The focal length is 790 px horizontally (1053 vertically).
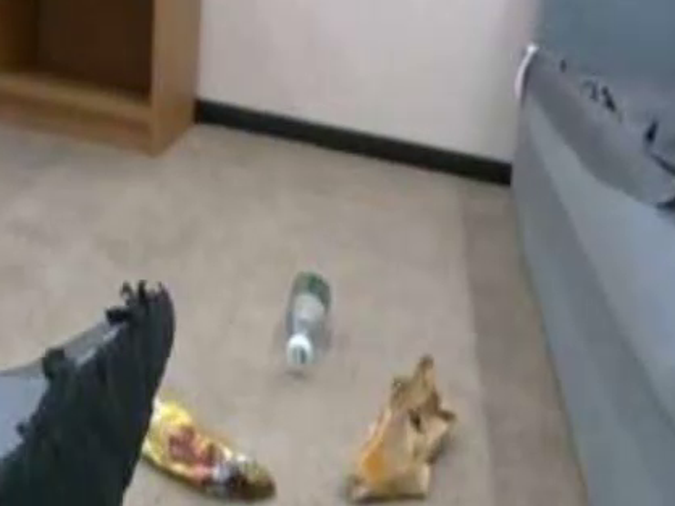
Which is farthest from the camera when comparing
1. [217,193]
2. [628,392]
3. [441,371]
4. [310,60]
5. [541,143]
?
[310,60]

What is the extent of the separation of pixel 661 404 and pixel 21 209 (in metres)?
1.129

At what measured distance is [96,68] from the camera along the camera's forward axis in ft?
6.672

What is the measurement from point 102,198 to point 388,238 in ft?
1.752

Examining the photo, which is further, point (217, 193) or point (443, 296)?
point (217, 193)

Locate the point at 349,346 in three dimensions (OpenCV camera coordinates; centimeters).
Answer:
(2.2, 10.3, 113.8)

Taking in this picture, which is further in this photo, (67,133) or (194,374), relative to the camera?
(67,133)

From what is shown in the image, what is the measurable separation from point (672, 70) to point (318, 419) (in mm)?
1208

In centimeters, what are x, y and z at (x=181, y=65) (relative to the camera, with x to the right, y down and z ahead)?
(-35.6, -32.6, 193.1)

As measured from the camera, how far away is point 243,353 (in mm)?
1077

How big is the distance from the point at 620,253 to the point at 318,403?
0.408 m

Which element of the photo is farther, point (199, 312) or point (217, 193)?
point (217, 193)

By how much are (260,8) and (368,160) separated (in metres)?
0.389

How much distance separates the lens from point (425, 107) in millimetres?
2027

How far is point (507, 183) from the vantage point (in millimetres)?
2045

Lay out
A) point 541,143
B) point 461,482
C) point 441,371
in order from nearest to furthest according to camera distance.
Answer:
1. point 461,482
2. point 441,371
3. point 541,143

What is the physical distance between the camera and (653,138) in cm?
84.0

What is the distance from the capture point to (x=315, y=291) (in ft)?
3.685

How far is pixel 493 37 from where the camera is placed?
197.0cm

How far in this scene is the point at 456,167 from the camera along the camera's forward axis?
204.7cm

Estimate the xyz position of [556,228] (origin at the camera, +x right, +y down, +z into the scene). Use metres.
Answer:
(0.344, -0.028, 1.200)

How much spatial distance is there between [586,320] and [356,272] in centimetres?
51.1

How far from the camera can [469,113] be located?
201.6cm
